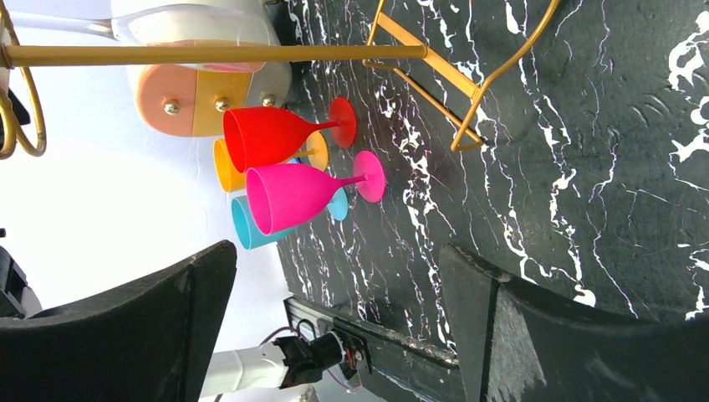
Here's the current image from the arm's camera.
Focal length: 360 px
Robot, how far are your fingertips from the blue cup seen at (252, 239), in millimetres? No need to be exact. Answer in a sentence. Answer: The distance from the fingertips to the blue cup seen at (252, 239) is 384 mm.
